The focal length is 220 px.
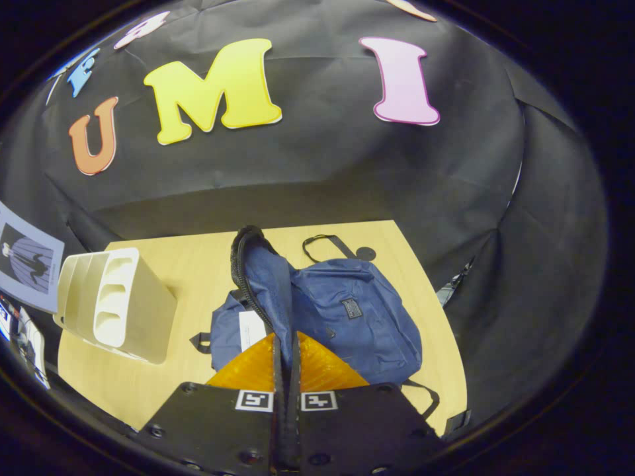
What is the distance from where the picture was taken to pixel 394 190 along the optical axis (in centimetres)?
61.8

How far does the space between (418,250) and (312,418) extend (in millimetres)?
839

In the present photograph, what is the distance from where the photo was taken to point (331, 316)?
0.404 metres

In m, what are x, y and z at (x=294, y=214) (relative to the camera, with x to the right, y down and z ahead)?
(-0.071, -0.085, 0.673)

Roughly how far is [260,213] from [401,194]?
0.436 meters

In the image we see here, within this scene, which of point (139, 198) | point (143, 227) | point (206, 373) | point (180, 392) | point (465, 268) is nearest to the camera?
point (180, 392)

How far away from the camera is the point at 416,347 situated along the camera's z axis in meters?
0.321

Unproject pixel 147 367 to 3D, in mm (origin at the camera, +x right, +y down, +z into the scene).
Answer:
(-382, 335, 293)

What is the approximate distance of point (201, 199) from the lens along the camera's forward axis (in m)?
0.585

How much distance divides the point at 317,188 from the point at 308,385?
0.571 meters

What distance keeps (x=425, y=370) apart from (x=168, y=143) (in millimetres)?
904

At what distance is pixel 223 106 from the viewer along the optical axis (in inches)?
16.48

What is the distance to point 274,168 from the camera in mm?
546

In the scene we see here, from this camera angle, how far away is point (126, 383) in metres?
0.234

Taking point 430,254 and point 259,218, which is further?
point 430,254

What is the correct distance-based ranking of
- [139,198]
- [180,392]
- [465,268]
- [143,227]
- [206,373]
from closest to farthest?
[180,392]
[206,373]
[139,198]
[143,227]
[465,268]

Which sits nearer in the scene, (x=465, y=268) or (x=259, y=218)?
(x=259, y=218)

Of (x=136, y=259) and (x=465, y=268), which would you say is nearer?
(x=136, y=259)

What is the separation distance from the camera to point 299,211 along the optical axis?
0.665 meters

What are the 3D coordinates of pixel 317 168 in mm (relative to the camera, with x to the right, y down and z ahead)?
(4, -208, 552)

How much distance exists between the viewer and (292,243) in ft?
2.119

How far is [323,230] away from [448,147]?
48.9cm

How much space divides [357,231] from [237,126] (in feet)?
1.625
